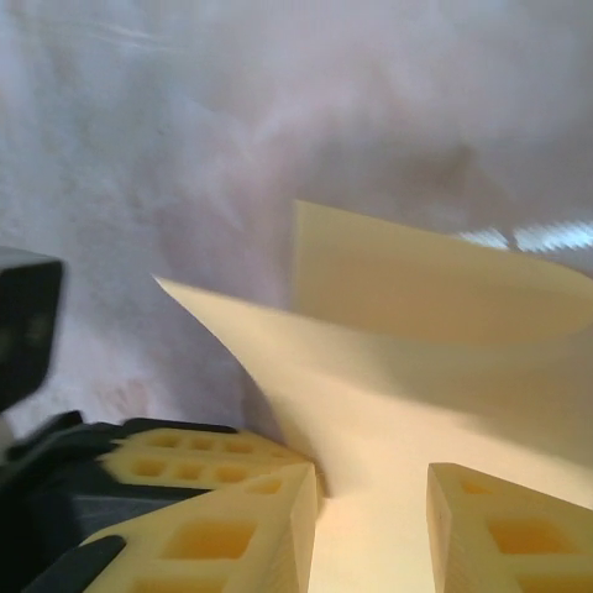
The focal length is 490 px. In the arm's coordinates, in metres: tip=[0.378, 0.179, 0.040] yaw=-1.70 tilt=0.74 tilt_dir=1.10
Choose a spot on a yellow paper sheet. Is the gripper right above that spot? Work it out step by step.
Yellow paper sheet: at (428, 346)
Going straight down, the gripper lands at: (452, 430)
Error right in the picture ~ -0.007 m
Error up in the picture ~ 0.019 m
Picture right, in the arm's axes = (cos(yaw), sin(yaw)) = (cos(-1.70), sin(-1.70)) = (-0.129, -0.992)
Picture up, in the arm's axes = (-sin(yaw), cos(yaw)) = (0.992, -0.129)
Move = error right * picture right + error up * picture up = -0.007 * (-0.129, -0.992) + 0.019 * (0.992, -0.129) = (0.020, 0.004) m
New position = tip + move = (0.378, 0.179) + (0.020, 0.004) = (0.398, 0.183) m
Distance to move = sqrt(0.020**2 + 0.004**2) = 0.02040 m
Lined up (within 0.02 m)? 0.02040 >= 0.02, so no
